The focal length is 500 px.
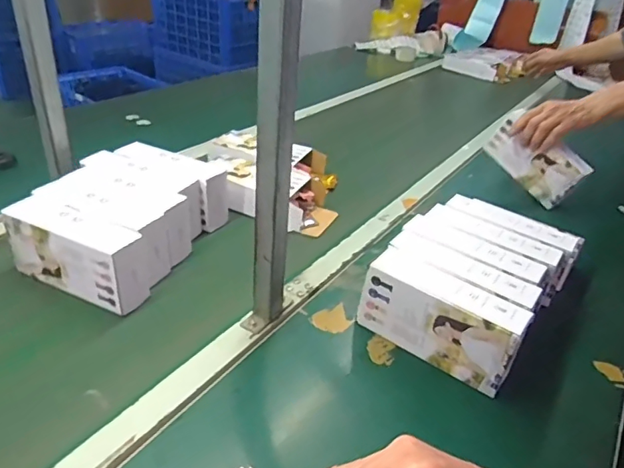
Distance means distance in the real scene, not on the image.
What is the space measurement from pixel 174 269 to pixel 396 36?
1.709 metres

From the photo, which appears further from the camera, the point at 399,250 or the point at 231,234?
the point at 231,234

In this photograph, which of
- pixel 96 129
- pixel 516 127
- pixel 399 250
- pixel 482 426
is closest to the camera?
pixel 482 426

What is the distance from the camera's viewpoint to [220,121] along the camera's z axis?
3.770ft

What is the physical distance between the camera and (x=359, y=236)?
0.833 m

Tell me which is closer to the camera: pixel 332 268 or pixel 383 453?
pixel 383 453

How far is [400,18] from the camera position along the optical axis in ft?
6.863

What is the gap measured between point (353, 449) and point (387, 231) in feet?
1.313

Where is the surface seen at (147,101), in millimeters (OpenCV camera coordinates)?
(-377, -303, 1163)

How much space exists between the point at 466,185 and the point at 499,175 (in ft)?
0.224

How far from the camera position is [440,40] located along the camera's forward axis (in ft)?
6.721

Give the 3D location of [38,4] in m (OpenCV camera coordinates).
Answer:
(-0.369, -0.310, 0.691)

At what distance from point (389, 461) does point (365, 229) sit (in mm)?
620

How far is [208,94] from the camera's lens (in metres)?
1.131

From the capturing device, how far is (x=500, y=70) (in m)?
1.787

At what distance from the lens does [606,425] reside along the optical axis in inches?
22.18

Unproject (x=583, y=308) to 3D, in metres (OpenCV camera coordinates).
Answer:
(0.389, 0.107, 0.720)

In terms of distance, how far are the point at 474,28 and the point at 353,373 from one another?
183.5cm

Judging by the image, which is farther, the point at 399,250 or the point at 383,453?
the point at 399,250

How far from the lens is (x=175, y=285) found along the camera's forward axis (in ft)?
2.255

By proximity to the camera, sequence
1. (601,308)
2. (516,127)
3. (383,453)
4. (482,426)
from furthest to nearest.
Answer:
(516,127) → (601,308) → (482,426) → (383,453)

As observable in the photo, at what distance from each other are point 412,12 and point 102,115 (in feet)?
4.720

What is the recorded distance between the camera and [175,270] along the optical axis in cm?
72.8
